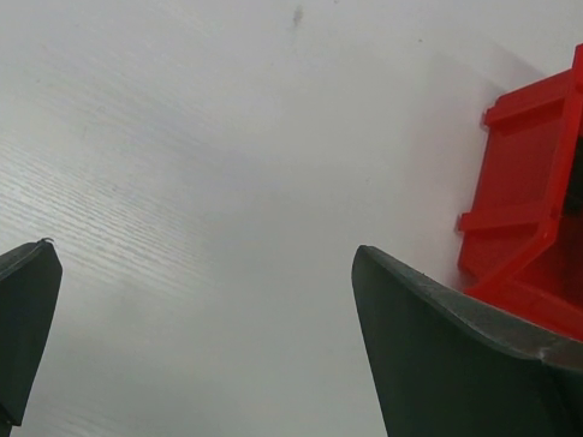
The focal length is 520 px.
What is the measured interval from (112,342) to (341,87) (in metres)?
0.230

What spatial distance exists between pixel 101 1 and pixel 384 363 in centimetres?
28.1

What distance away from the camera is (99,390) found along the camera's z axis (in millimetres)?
283

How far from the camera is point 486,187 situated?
40.5 centimetres

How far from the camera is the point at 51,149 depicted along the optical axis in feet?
0.930

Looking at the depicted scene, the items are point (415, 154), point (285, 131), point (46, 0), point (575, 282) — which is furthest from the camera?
point (575, 282)

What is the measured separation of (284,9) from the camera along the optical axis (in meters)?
0.360

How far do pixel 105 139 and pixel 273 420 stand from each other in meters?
0.199

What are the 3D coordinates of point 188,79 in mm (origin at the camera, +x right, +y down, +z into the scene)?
(-66, -89, 324)

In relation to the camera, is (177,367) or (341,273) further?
(341,273)

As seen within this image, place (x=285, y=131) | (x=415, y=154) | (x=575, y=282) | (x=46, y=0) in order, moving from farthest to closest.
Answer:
1. (x=575, y=282)
2. (x=415, y=154)
3. (x=285, y=131)
4. (x=46, y=0)

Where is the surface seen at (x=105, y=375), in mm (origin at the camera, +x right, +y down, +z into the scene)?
(-105, 88, 285)

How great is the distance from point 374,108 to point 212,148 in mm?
128

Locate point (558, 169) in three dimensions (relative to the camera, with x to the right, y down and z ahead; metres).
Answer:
(0.162, -0.031, 0.344)

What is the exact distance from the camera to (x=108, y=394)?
285 mm

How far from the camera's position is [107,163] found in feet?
0.973

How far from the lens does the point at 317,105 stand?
1.191 ft

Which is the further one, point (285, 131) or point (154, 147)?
point (285, 131)

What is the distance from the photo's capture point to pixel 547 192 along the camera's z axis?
34.2cm

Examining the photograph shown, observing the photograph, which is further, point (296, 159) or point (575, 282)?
point (575, 282)

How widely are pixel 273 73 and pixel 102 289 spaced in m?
0.180

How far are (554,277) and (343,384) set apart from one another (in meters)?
0.204

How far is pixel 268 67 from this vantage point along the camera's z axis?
35.0 centimetres
